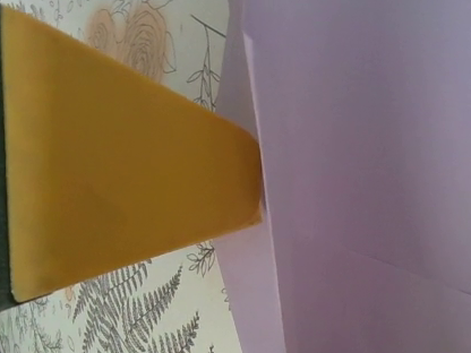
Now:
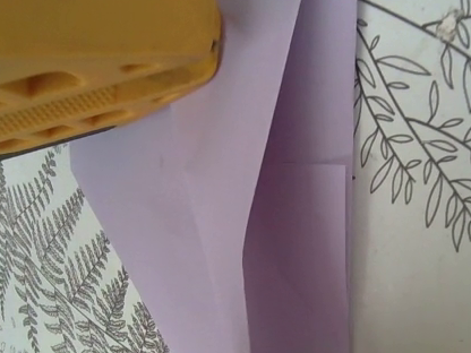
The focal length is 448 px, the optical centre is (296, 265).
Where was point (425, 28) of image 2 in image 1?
out of view
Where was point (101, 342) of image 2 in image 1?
out of view
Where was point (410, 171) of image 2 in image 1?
out of view
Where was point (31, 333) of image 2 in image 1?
out of view
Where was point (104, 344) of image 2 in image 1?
out of view
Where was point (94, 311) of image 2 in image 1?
out of view
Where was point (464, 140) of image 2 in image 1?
out of view
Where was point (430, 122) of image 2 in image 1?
out of view
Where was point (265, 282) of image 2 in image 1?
out of view
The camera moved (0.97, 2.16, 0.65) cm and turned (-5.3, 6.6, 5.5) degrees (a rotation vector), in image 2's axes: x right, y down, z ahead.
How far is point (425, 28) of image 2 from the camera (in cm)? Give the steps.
Same point in image 1: out of view, so can't triangulate
Depth ~ 7.2 cm
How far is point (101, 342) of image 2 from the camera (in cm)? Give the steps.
Same point in image 1: out of view, so can't triangulate
Depth ~ 15.5 cm
